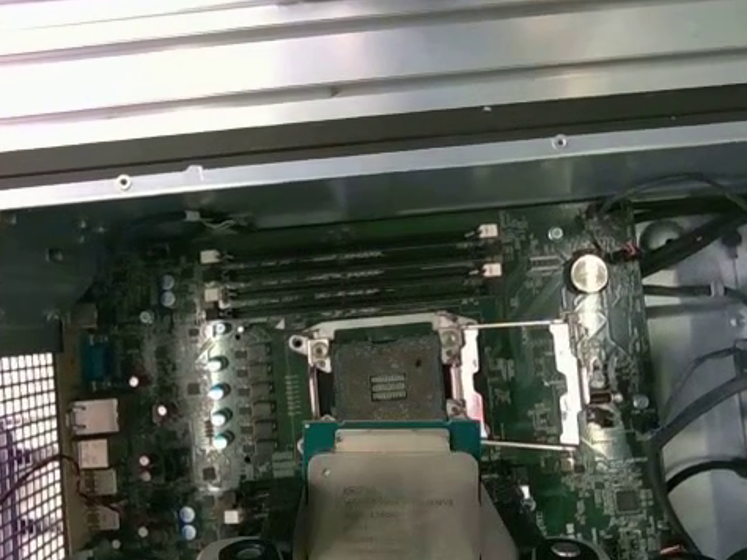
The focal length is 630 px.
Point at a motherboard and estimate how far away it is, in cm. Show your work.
Position in the image: (224, 337)
Edges: (72, 411), (650, 386)
Size in the image = sqrt((650 - 72)^2 + (411 - 386)^2) = 579 px
True size: about 30.2 cm
Distance from the camera = focal length * true size / size in the image = 630 * 30.2 / 579 = 32.9 cm
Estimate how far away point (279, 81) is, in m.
0.376
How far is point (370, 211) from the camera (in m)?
0.327
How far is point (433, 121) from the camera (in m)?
0.196
